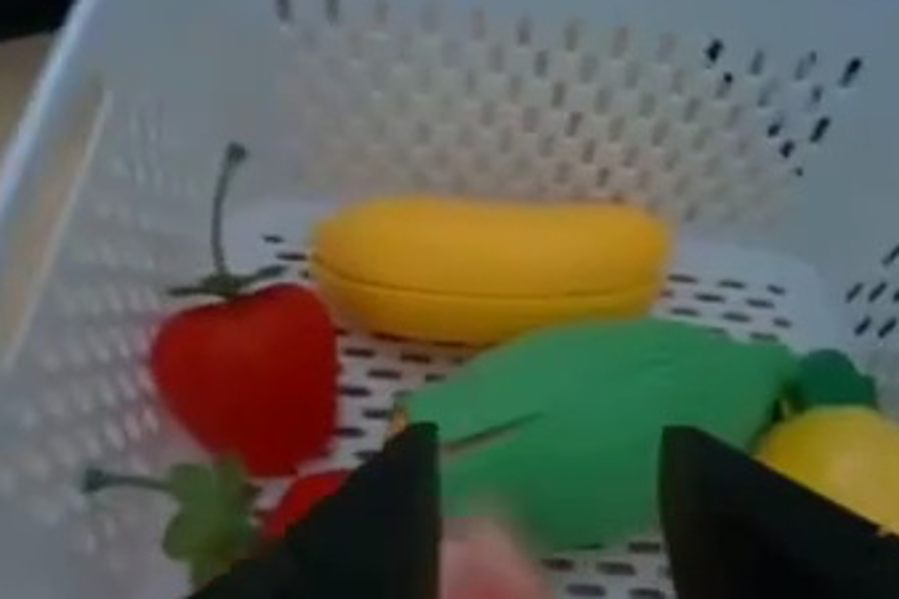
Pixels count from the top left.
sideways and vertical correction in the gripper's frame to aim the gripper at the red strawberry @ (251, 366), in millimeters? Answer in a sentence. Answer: In the gripper's frame, pointing the fingers straight at the red strawberry @ (251, 366) calls for a shift of 62 millimeters left and 22 millimeters down.
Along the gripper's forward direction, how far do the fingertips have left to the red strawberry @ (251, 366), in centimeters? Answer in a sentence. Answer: Only counting the approach direction, the red strawberry @ (251, 366) is forward of the fingertip plane by 9 centimeters.
